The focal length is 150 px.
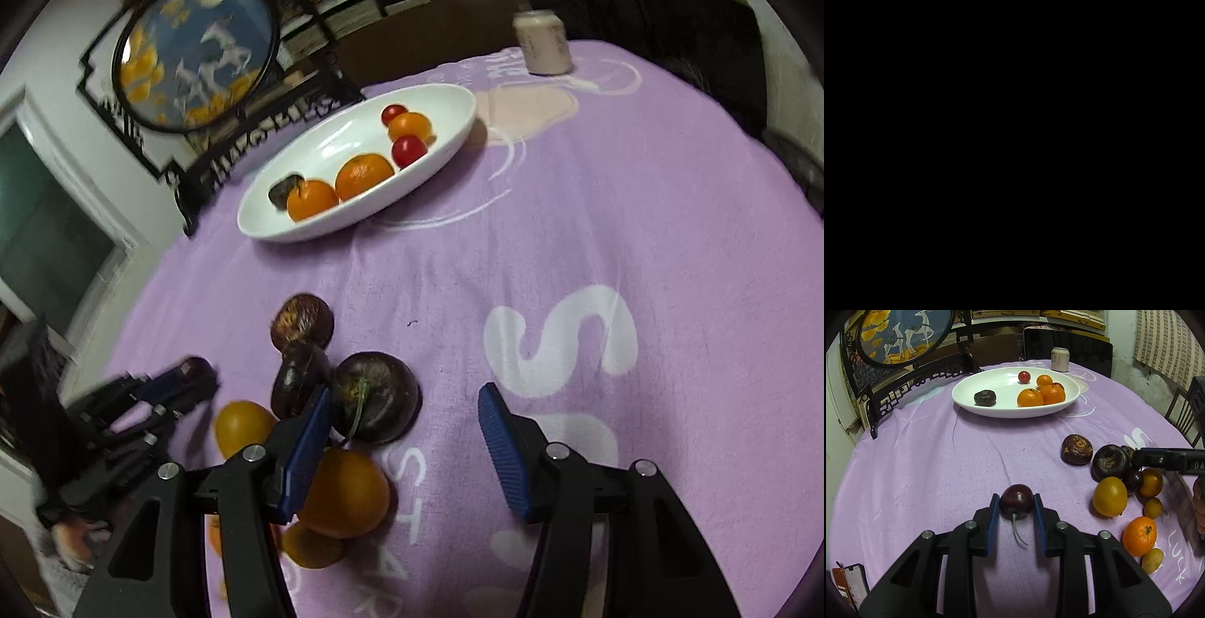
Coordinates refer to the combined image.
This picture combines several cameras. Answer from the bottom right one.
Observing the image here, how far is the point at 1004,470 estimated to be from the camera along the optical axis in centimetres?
15.9

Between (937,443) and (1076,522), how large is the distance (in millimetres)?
205

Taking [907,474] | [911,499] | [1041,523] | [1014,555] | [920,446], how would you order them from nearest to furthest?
[1041,523] < [1014,555] < [911,499] < [907,474] < [920,446]

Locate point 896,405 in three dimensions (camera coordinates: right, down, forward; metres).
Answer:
(-0.361, -0.165, 0.309)

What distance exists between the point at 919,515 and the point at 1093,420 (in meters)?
0.286

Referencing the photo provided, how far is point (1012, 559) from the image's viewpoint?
0.322 ft

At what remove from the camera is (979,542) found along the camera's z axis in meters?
0.063

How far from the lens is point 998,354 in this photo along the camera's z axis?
0.902 meters

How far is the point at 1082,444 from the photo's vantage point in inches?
6.11

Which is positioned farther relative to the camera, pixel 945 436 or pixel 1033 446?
pixel 945 436

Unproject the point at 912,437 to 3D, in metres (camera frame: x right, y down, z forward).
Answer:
(-0.181, -0.040, 0.208)

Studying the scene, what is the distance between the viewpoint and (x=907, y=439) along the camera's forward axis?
0.677ft

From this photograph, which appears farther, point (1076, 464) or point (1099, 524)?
point (1076, 464)

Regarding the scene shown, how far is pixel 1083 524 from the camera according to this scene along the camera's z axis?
0.373ft

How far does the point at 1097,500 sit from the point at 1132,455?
87 mm

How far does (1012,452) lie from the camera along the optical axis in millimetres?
177

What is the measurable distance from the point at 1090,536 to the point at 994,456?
0.442ft
